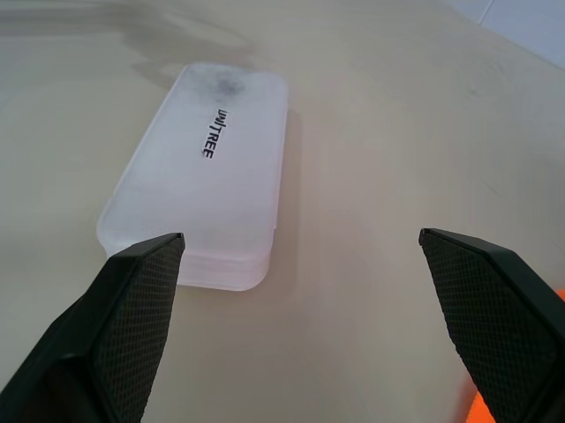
Prompt: Estimate the true distance between the spot at pixel (460, 307) and the spot at pixel (124, 327). Answer in a sentence.
Response: The vector from the spot at pixel (460, 307) to the spot at pixel (124, 327) has a length of 73 mm.

Prompt: The spot at pixel (250, 111) to the spot at pixel (482, 334), how far? Answer in a sentence.
Response: From the spot at pixel (250, 111) to the spot at pixel (482, 334) it is 181 mm.

Prompt: Say the depth of the spot at pixel (154, 130). Answer in a sentence.
Response: Along the camera's viewing axis, the spot at pixel (154, 130) is 192 mm out.

